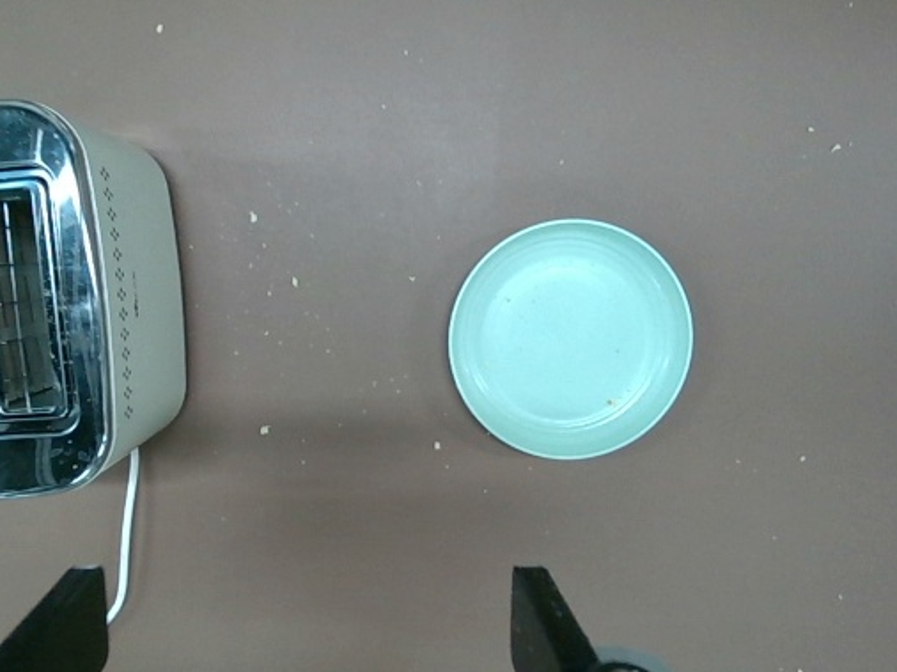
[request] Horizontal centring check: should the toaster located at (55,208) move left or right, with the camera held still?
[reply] Right.
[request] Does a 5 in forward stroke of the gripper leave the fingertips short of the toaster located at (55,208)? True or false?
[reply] True.
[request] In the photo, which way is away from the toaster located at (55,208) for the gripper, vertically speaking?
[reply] Down.
